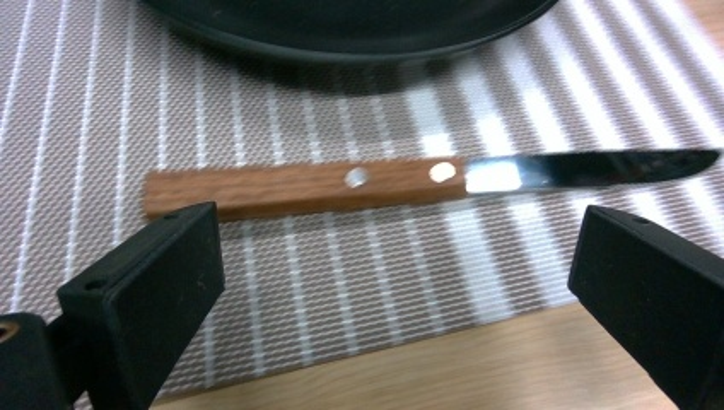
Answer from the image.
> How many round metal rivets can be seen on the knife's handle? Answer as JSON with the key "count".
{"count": 2}
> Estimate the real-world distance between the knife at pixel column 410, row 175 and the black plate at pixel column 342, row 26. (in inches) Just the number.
2.8
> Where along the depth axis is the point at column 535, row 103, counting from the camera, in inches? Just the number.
5.7
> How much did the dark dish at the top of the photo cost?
The photo doesn't show what the dish cost, so I can't tell.
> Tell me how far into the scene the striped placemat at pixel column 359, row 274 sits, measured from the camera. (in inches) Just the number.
4.4
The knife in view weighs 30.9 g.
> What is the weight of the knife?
30.9 g
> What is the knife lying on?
It is lying on a grey and white striped placemat.
